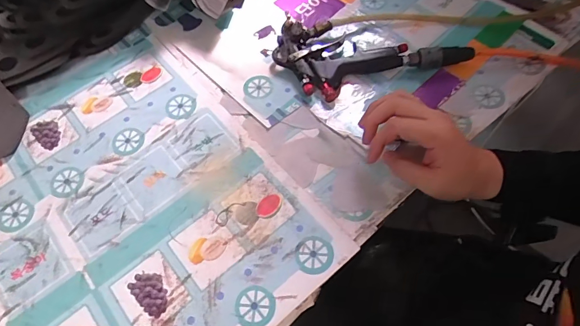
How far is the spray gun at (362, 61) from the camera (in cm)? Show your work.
Edge pixels: (281, 25), (471, 59)
True span ≈ 26.1 cm
Apparent span = √((471 - 281)² + (59 - 25)²) = 193 px
Focal length ≈ 390 px
Distance = focal length × true span / apparent span = 390 × 26.1 / 193 = 52.7 cm
